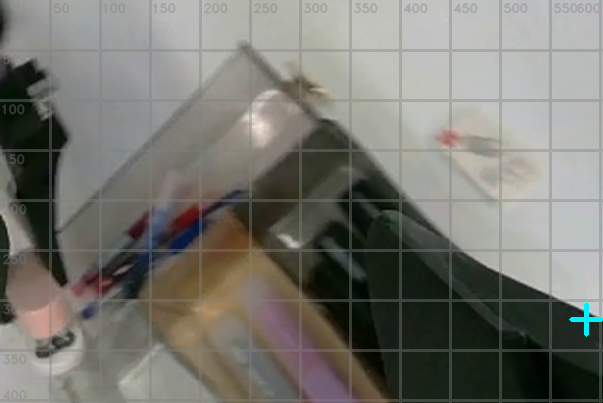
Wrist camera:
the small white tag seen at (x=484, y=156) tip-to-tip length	6.1 cm.
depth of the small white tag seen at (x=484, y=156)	43.7 cm.
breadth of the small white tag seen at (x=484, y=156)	3.8 cm.
